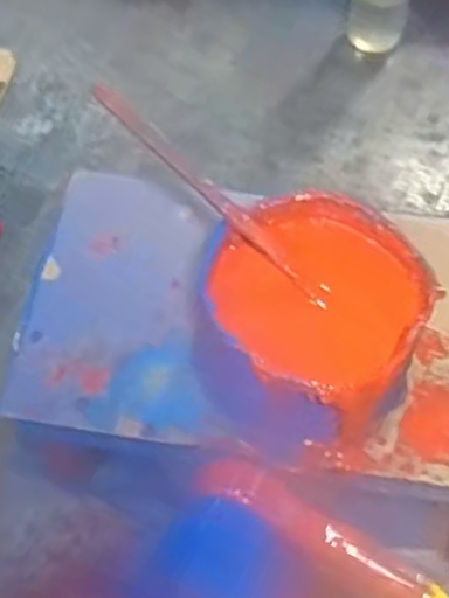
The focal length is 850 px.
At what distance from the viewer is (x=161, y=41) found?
1271 millimetres

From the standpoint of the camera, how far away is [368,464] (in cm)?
60.8

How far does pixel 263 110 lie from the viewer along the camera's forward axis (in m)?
1.182

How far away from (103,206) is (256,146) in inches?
17.73

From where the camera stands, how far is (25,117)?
1154 millimetres

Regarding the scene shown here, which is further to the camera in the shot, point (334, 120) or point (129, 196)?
point (334, 120)

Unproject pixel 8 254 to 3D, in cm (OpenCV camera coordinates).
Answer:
(-26.0, -5.3, 103.1)

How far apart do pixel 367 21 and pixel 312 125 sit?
18.0cm

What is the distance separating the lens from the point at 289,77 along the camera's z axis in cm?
122.1

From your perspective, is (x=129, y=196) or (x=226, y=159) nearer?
(x=129, y=196)

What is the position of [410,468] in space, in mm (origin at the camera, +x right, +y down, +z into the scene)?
(135, 123, 603)

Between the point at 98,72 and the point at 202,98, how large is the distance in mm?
150

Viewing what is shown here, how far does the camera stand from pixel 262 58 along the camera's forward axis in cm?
124.9

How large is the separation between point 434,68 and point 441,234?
0.587 metres

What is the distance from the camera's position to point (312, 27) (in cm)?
127.3

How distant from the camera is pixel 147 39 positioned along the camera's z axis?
1.271 metres

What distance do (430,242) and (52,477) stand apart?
1.368 feet

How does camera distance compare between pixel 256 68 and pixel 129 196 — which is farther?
pixel 256 68

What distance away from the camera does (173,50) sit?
4.142 feet

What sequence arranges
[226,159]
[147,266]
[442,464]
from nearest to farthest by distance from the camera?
[442,464] < [147,266] < [226,159]

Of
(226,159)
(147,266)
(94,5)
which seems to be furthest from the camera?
(94,5)

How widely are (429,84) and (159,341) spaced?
28.35 inches

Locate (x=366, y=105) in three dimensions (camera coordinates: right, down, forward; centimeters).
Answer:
(19.5, -26.3, 119.4)
